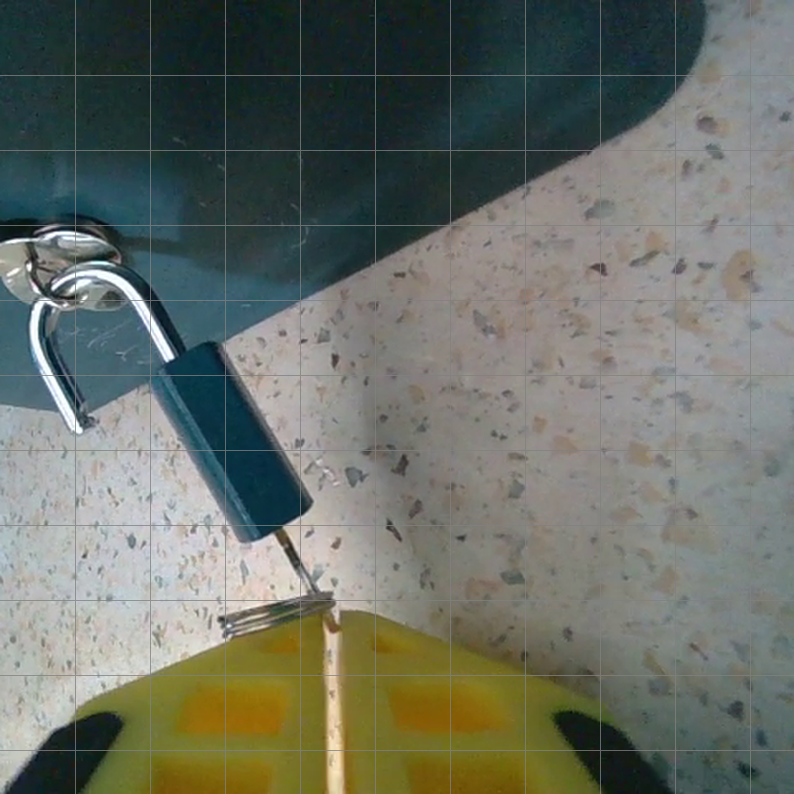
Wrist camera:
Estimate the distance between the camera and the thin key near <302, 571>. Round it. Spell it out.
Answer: eleven centimetres
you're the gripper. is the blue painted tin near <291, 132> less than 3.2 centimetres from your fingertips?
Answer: no
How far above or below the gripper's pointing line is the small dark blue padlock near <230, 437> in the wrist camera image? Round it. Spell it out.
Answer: up: three centimetres
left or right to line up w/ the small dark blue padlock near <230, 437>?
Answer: left
